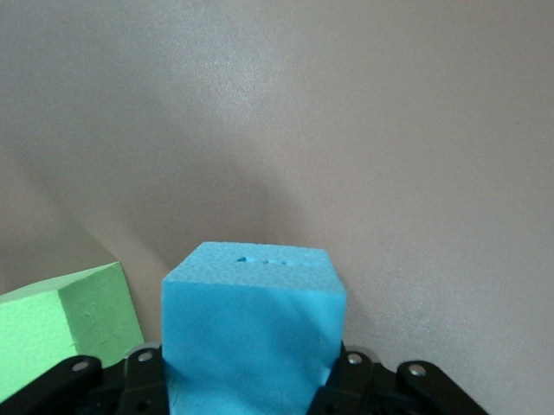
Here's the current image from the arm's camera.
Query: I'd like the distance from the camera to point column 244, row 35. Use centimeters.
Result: 20.2 centimeters
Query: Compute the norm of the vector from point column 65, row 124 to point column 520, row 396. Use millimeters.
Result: 341 millimeters
